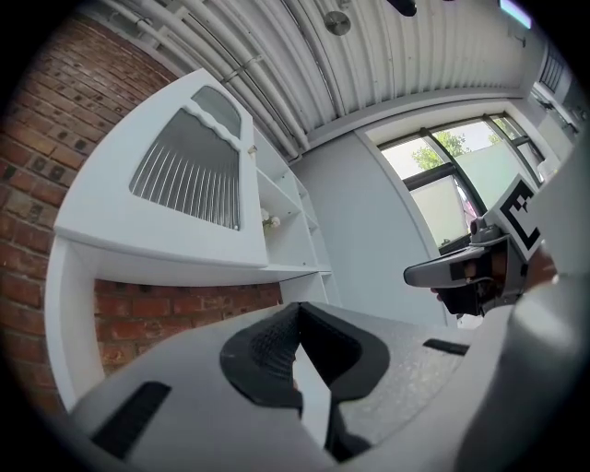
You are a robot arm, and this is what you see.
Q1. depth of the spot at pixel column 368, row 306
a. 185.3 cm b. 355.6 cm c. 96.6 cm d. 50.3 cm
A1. c.

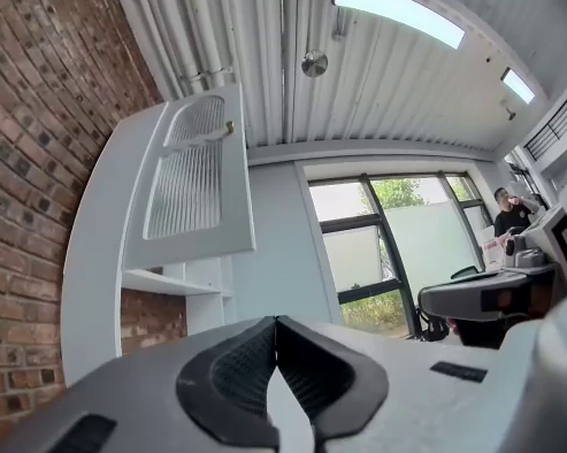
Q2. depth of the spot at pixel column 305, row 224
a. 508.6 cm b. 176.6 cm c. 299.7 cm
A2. b.

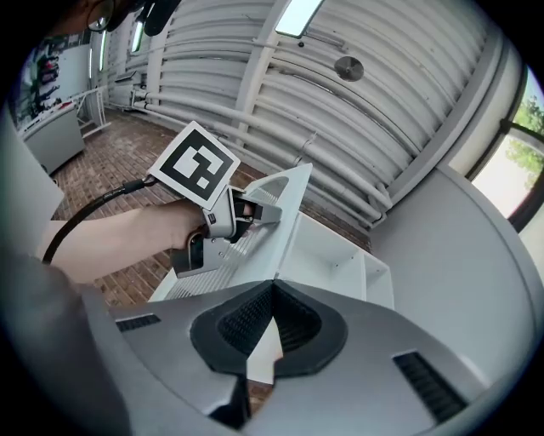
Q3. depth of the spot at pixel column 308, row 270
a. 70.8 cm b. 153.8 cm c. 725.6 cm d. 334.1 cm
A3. a.

